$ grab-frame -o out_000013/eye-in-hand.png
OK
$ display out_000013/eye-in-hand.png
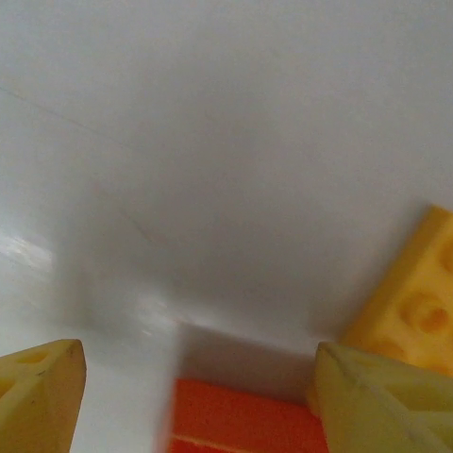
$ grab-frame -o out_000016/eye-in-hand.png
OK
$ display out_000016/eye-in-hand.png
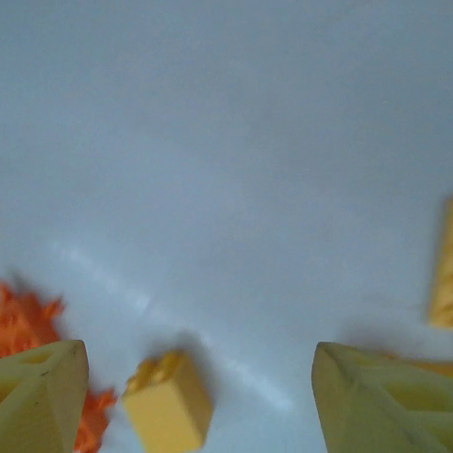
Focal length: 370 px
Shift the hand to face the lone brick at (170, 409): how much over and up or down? Left: 0.6 in, down: 3.6 in.
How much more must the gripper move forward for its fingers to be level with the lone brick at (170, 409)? 2.1 in.
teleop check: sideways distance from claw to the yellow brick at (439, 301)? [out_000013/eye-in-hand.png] Right: 2.3 in.
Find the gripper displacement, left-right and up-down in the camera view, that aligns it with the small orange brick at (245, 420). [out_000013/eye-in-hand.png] Right: 0.5 in, down: 0.6 in.
